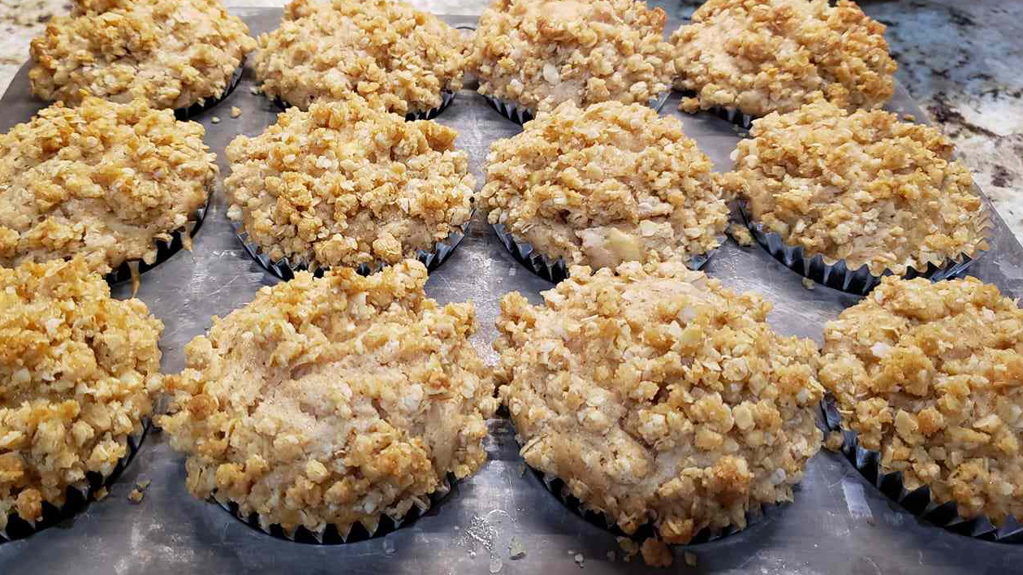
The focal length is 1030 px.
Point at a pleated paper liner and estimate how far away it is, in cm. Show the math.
Location: (646, 529)
Edges: (524, 464), (777, 510)
Span in the image = √((777 − 524)² + (510 − 464)²) = 257 px
Real span ≈ 6.5 cm
Distance = focal length × real span ÷ span in the image = 1030 × 6.5 ÷ 257 = 26.1 cm
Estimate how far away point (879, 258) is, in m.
0.31
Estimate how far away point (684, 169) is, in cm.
32.0
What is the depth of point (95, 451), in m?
0.25
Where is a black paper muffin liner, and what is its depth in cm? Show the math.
Location: (349, 533)
Edges: (216, 504), (445, 497)
Span in the image = √((445 − 216)² + (504 − 497)²) = 229 px
Real span ≈ 5.6 cm
Distance = focal length × real span ÷ span in the image = 1030 × 5.6 ÷ 229 = 25.2 cm
